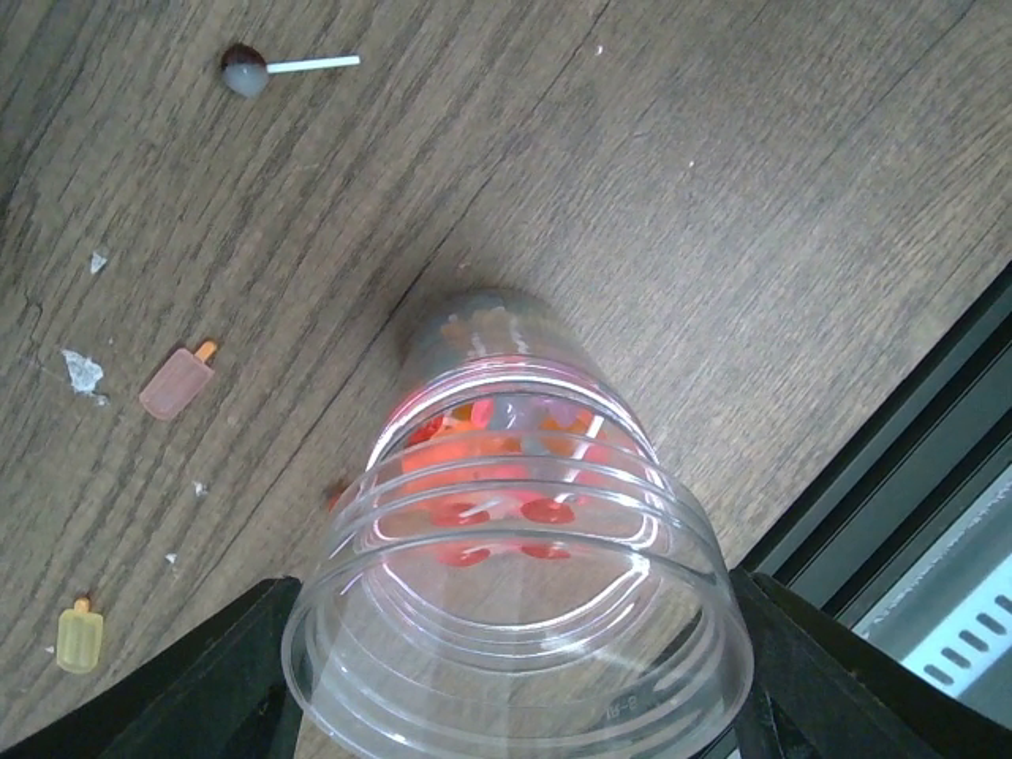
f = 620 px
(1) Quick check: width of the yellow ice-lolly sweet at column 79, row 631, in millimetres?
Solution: approx. 16mm
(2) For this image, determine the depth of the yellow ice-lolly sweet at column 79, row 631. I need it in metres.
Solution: approx. 0.249m
